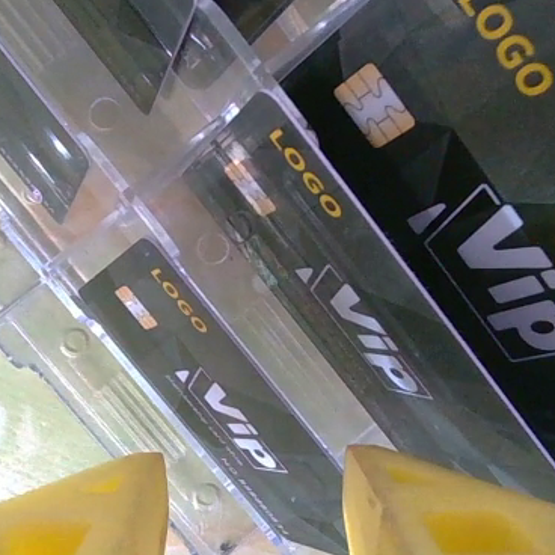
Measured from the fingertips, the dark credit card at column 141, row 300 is 44 mm away.
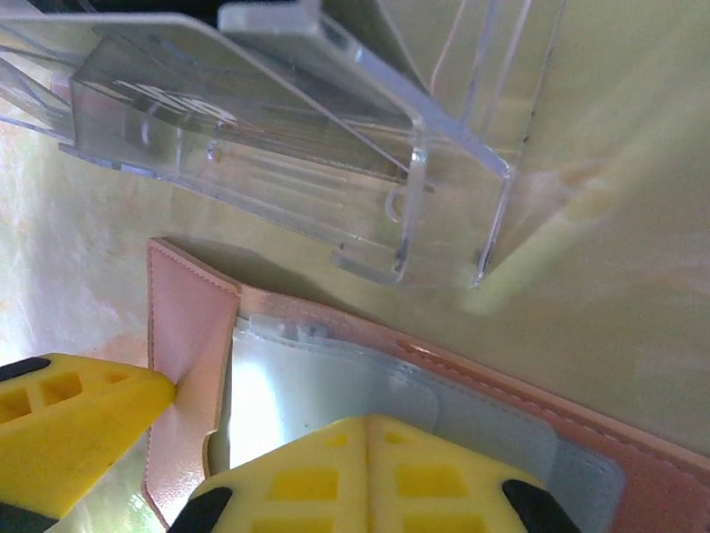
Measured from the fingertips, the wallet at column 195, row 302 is 69 mm away.
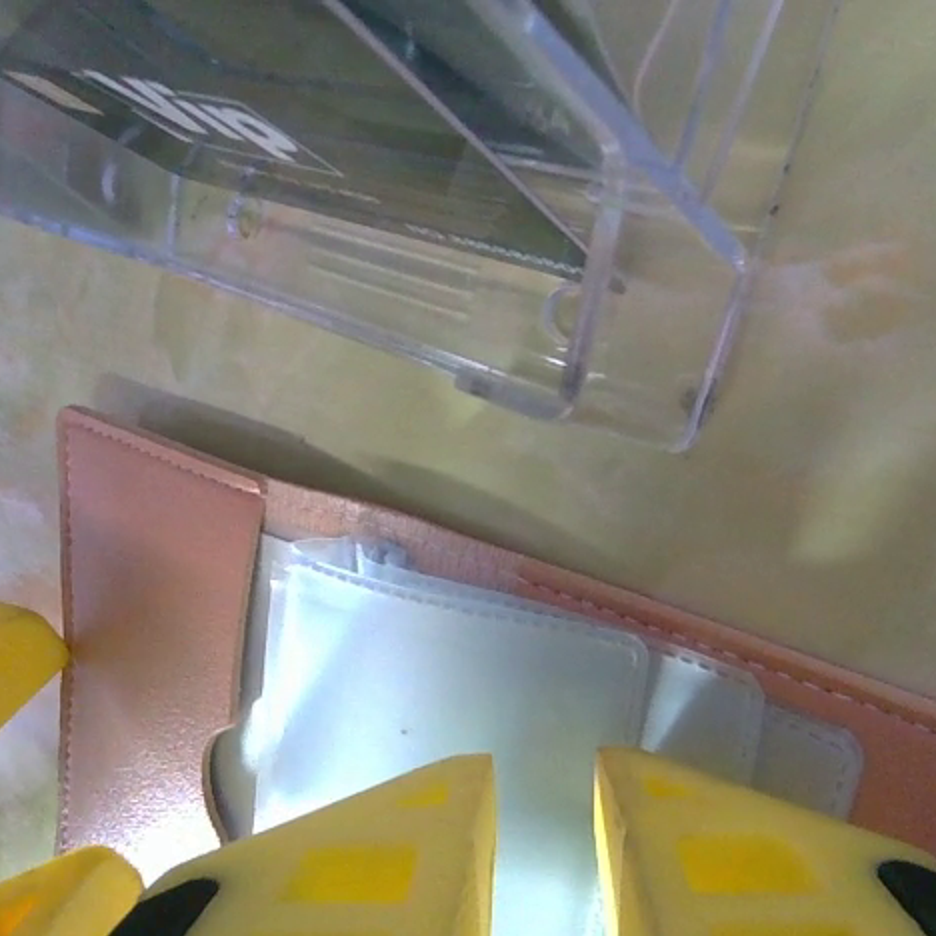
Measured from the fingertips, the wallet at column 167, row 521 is 83 mm away.
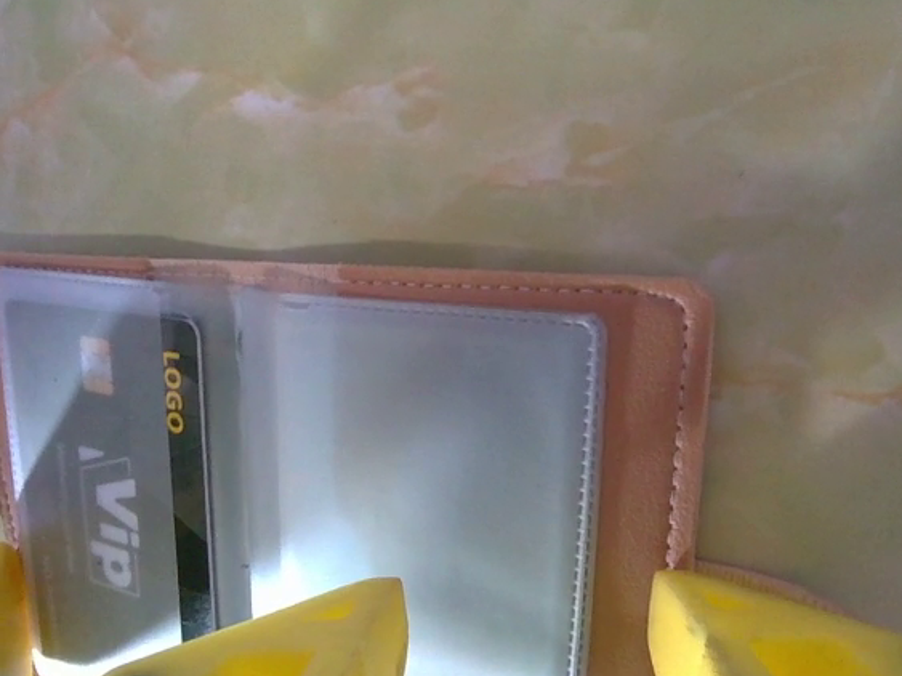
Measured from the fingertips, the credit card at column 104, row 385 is 96 mm away.
